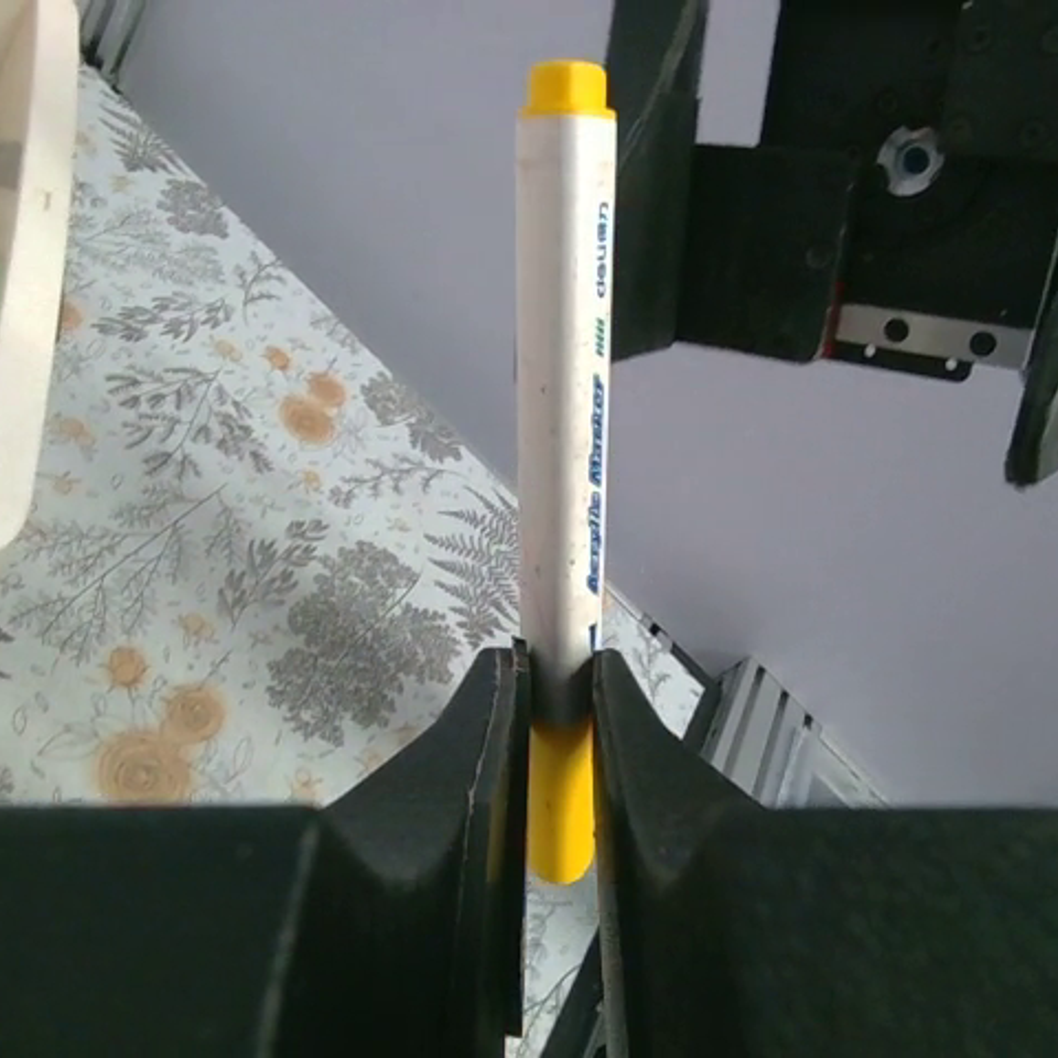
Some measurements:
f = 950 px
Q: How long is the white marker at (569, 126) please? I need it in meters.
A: About 0.113 m
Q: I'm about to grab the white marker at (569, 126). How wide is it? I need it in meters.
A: About 0.012 m
